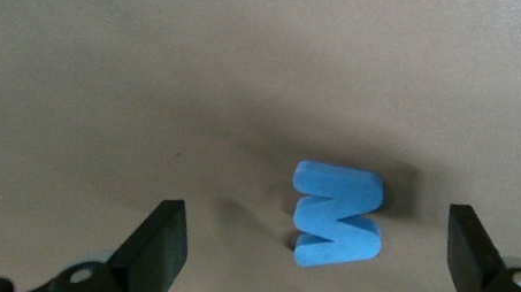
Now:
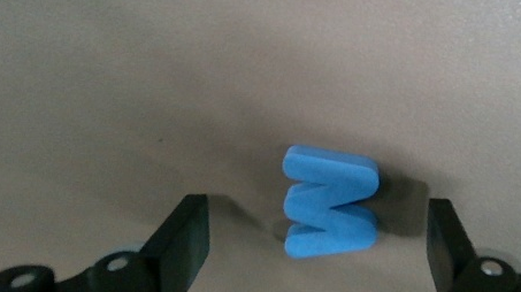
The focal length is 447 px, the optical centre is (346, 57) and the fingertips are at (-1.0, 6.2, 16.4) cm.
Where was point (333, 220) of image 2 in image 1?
[340, 231]
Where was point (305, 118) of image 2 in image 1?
[309, 118]
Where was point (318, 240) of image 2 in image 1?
[325, 250]
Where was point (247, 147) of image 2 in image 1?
[250, 148]
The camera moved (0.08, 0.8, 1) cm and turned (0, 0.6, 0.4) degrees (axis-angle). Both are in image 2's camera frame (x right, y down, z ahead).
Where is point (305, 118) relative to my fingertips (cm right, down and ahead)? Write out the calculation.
Same point in image 1: (309, 118)
Lens distortion: small
Without the rotation = (309, 118) rotated by (0, -0.6, -0.4) degrees = (305, 118)
Disparity in x = 305 - 305 = 0 px, too small to triangulate
Depth by eye ≈ 14.7 cm
Right of the camera = (x - centre x) * depth / focal length = (305 - 346) * 14.7 / 447 = -1.3 cm
Down from the camera = (y - centre y) * depth / focal length = (118 - 57) * 14.7 / 447 = 2.0 cm
Offset = (right, down, depth) - fingertips = (-1.3, 2.0, 14.7) - (-1.0, 6.2, 16.4) = (-0.3, -4.2, -1.7) cm
Between the fingers? no
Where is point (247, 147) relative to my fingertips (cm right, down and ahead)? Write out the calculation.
Same point in image 1: (250, 148)
Lens distortion: small
Without the rotation = (250, 148) rotated by (0, -0.6, -0.4) degrees = (246, 149)
Disparity in y = 149 - 147 = 2 px, too small to triangulate
Depth by eye ≈ 14.9 cm
Right of the camera = (x - centre x) * depth / focal length = (247 - 346) * 14.9 / 447 = -3.3 cm
Down from the camera = (y - centre y) * depth / focal length = (147 - 57) * 14.9 / 447 = 3.0 cm
Offset = (right, down, depth) - fingertips = (-3.3, 3.0, 14.9) - (-1.0, 6.2, 16.4) = (-2.3, -3.2, -1.5) cm
Between the fingers? no
